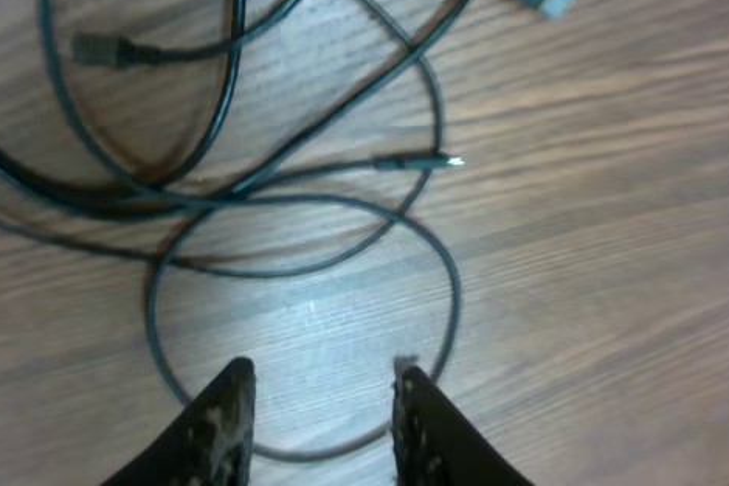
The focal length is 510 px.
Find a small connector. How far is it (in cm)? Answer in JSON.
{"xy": [101, 50], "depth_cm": 20.3}
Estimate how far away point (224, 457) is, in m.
0.07
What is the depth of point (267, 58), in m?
0.22
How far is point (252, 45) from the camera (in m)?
0.21
